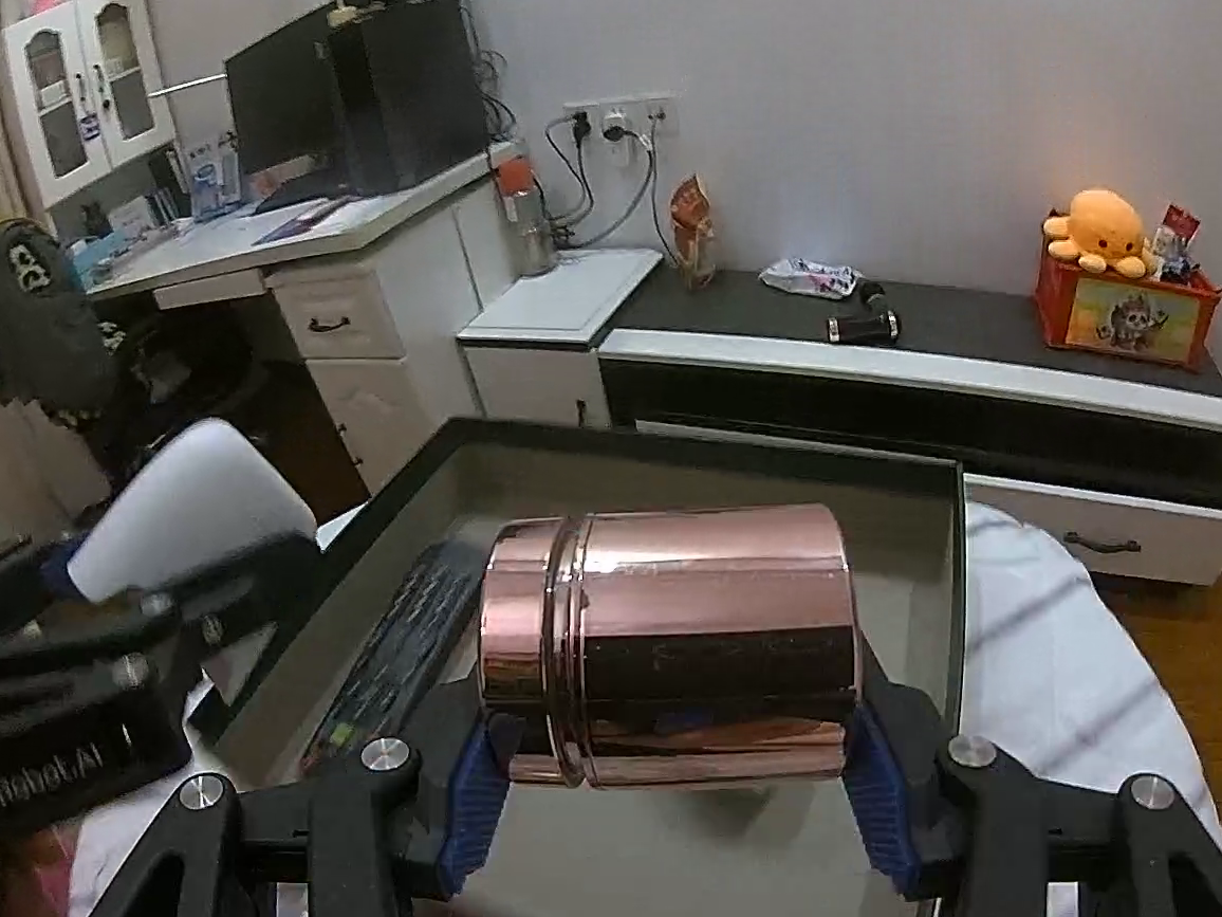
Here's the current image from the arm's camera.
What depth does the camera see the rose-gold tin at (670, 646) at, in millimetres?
84 millimeters
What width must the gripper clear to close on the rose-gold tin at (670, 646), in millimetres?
52 millimeters
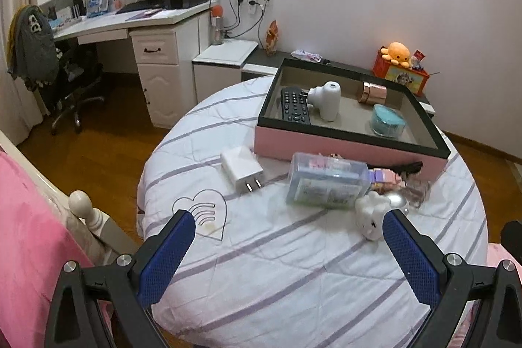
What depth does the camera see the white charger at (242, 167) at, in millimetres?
275 millimeters
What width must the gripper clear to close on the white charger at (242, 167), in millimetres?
40 millimeters
